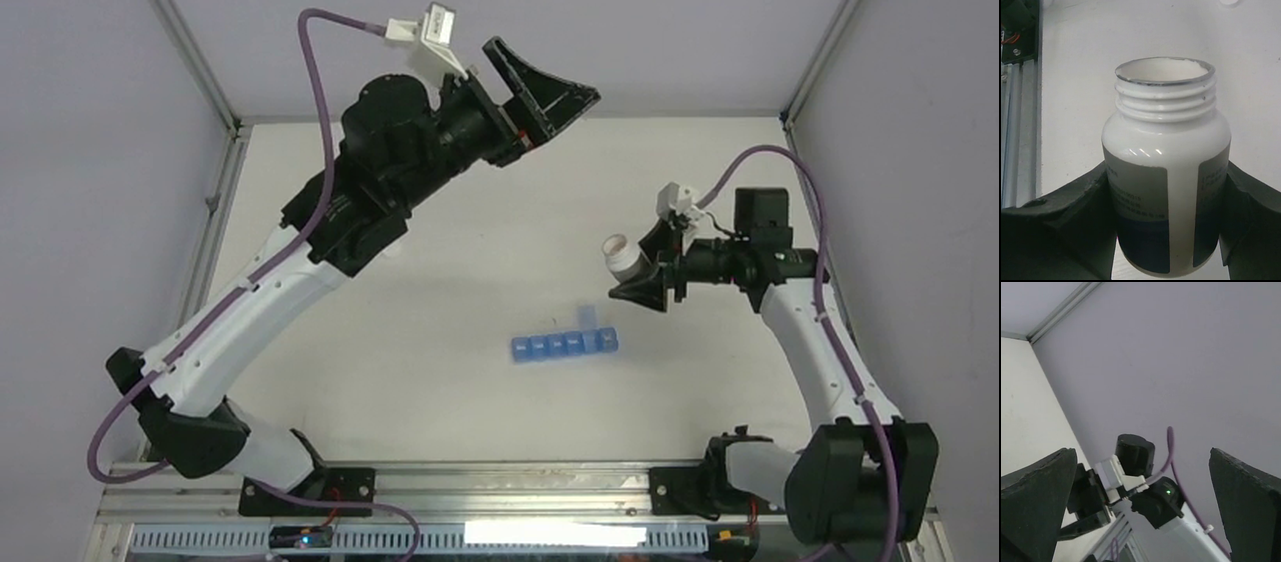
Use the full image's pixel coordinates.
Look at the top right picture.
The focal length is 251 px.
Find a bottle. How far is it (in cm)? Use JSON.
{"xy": [1167, 164], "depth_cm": 8.1}
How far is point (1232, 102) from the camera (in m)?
0.386
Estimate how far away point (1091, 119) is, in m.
0.403
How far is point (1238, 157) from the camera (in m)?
0.346
